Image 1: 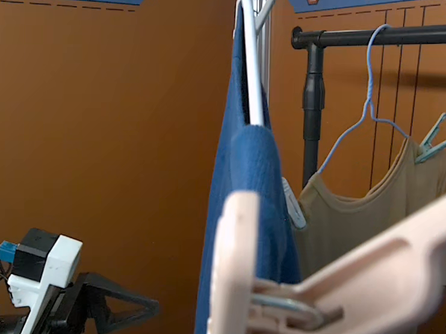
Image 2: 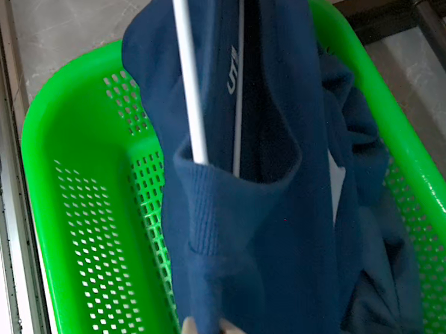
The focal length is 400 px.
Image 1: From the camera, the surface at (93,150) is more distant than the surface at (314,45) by 10.2 inches.
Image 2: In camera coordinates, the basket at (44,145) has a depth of 12.4 inches.
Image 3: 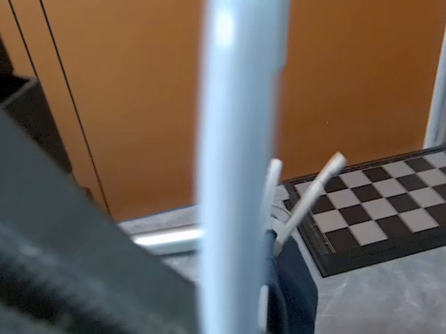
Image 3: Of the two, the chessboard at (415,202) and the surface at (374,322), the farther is the chessboard at (415,202).
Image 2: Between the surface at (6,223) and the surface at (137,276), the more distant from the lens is the surface at (6,223).
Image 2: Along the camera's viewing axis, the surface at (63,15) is 19.2 inches out.
